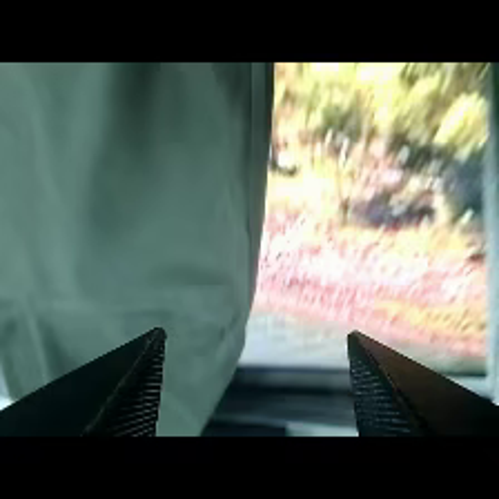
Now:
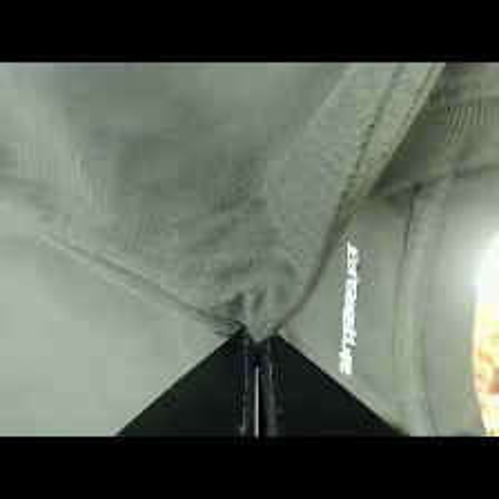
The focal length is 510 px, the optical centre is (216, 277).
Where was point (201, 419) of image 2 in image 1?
on the gripper
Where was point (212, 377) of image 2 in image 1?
on the gripper
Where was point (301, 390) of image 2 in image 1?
on the gripper
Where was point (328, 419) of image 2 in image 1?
on the gripper
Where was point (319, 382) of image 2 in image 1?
on the gripper
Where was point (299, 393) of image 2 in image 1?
on the gripper
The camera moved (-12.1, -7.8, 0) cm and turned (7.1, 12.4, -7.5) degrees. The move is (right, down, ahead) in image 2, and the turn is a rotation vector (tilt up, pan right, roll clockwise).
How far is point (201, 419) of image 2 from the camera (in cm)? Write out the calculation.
In image 1: it moves with the camera, so can't triangulate
Depth by eye: about 10.9 cm
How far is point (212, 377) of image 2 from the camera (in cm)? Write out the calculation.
In image 1: it moves with the camera, so can't triangulate
Depth by eye: about 13.2 cm
